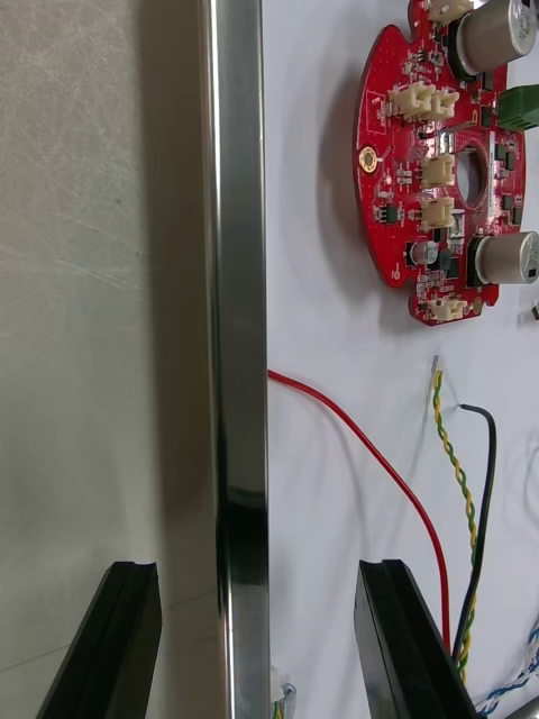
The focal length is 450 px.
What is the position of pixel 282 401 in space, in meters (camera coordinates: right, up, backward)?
(0.007, -0.012, -0.131)

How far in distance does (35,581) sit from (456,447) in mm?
147

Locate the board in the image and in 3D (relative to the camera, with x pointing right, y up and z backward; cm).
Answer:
[444,169], at (5.3, 5.4, -12.6)

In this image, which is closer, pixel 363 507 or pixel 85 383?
pixel 85 383

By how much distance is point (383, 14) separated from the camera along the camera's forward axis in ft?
0.42

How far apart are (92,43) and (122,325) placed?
0.203 feet

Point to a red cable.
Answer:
(385,463)

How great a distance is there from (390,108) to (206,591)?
14.5 cm

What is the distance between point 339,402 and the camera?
0.14m

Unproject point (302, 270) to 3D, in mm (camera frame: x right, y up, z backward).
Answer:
(12, 26, -127)

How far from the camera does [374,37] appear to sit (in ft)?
0.42

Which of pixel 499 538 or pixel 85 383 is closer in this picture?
pixel 85 383

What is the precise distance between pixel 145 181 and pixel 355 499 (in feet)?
0.38

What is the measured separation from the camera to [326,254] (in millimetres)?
130

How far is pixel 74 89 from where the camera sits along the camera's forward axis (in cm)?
9.5

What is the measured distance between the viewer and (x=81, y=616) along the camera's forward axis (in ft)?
0.37

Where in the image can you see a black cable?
[486,504]

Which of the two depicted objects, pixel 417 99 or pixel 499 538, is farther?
pixel 499 538

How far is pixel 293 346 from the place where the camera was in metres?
0.13

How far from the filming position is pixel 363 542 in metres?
0.15
